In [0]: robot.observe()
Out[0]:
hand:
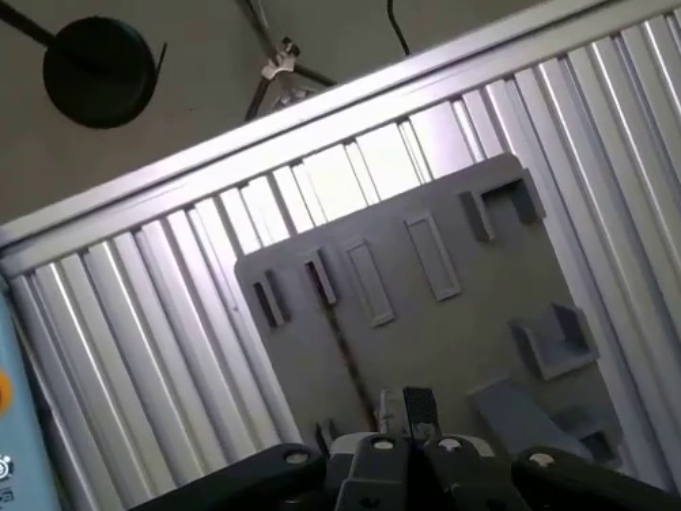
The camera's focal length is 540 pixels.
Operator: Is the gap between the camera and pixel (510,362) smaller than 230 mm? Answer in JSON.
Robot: {"answer": false}
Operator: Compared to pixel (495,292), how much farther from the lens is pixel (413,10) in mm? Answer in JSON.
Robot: {"answer_mm": 771}
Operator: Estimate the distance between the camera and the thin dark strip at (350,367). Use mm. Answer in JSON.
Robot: {"answer_mm": 364}
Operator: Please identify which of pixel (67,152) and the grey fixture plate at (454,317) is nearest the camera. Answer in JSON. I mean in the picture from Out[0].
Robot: {"answer": "grey fixture plate at (454,317)"}
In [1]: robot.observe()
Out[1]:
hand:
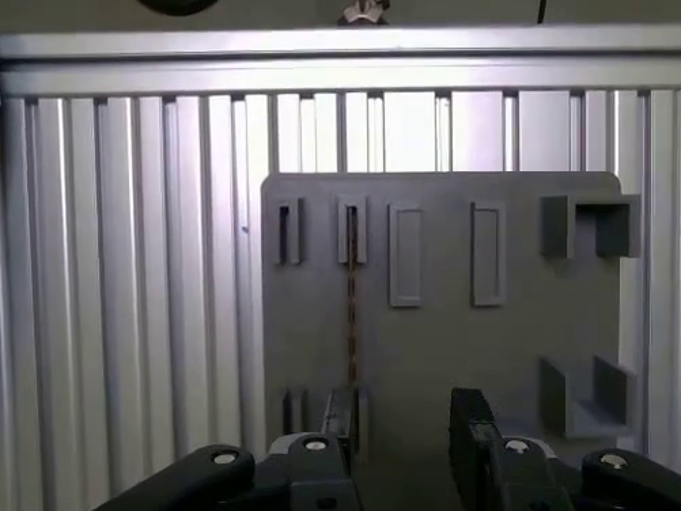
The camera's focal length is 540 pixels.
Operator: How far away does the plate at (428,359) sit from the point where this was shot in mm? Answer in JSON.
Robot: {"answer_mm": 310}
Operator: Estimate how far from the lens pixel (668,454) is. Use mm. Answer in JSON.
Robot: {"answer_mm": 317}
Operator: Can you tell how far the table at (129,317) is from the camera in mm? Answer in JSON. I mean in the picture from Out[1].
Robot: {"answer_mm": 319}
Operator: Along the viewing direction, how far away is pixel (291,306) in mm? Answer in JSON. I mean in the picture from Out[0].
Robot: {"answer_mm": 363}
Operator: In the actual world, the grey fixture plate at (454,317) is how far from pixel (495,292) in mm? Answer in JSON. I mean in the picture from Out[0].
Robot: {"answer_mm": 32}
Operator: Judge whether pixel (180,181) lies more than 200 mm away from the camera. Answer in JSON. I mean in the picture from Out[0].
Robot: {"answer": true}
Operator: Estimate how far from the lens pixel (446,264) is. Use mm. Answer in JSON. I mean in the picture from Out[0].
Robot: {"answer_mm": 352}
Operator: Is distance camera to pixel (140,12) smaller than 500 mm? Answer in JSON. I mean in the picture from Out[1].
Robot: {"answer": false}
